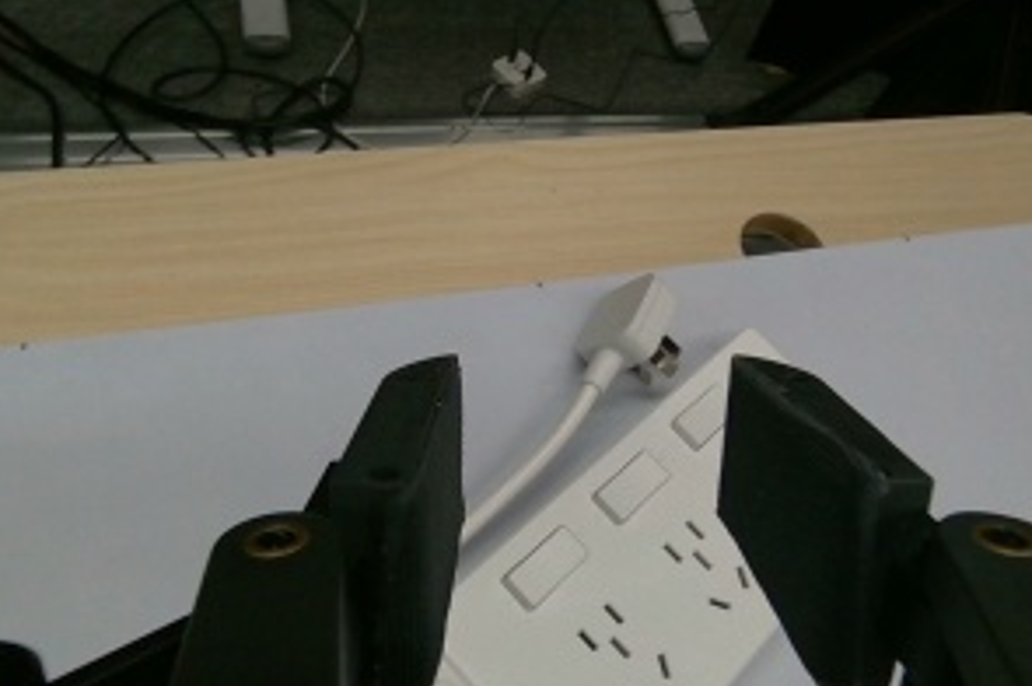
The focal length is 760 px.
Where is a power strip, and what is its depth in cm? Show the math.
Position in the image: (610, 617)
Endpoints: (529, 522), (726, 685)
Size in pixels = √((726 − 529)² + (685 − 522)²) = 256 px
Actual size ≈ 8.4 cm
Depth = focal length × actual size ÷ size in pixels = 760 × 8.4 ÷ 256 = 24.9 cm
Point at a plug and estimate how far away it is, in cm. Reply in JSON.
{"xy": [620, 337], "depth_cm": 29.0}
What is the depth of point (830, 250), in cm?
37.1
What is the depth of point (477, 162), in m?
0.379
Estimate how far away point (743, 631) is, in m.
0.258
